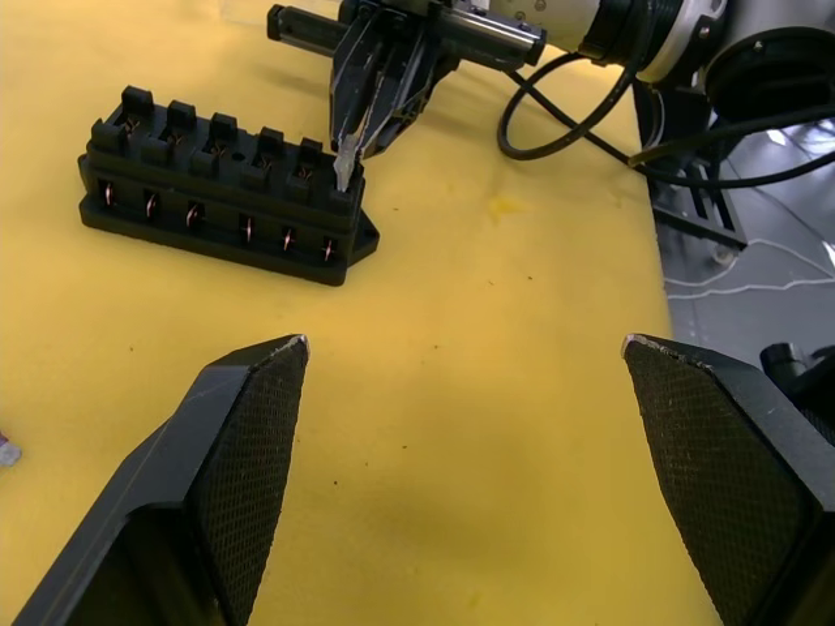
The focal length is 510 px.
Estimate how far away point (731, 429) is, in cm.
7.0
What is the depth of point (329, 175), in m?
0.187
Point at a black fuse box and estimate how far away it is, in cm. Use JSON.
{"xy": [178, 179], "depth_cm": 17.2}
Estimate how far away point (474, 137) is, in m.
0.289
